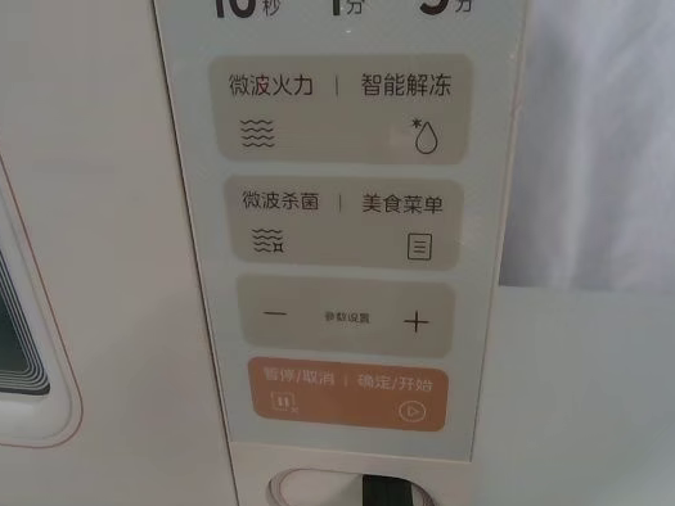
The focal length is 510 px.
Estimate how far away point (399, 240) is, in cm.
12.5
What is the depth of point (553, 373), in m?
0.31
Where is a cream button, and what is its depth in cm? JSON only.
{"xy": [316, 493], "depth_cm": 17.4}
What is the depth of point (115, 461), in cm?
18.1
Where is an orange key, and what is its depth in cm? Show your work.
Pixel: (346, 397)
Edge pixels: (251, 388), (447, 401)
Size in pixels = sqrt((447 - 251)**2 + (401 - 388)**2) = 196 px
Real size ~ 5.9 cm
Distance from the camera = focal length * real size / size in pixels = 510 * 5.9 / 196 = 15.4 cm
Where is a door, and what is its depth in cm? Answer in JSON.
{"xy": [72, 257], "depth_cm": 14.2}
